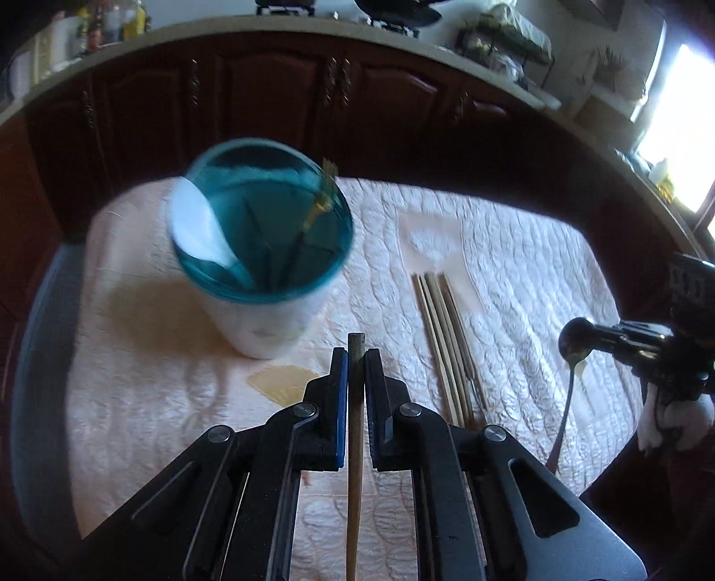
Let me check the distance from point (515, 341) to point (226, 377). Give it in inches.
12.6 inches.
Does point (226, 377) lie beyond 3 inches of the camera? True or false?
True.
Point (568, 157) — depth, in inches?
26.2 inches.
